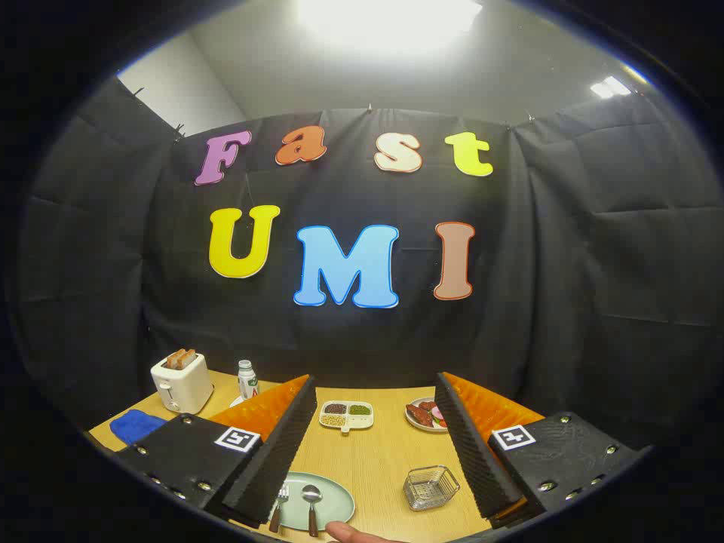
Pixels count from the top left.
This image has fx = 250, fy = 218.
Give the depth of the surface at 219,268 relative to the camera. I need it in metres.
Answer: 0.583
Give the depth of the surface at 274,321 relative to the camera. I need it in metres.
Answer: 0.589
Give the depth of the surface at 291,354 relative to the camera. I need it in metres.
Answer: 0.580
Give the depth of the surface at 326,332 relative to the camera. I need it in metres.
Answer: 0.576
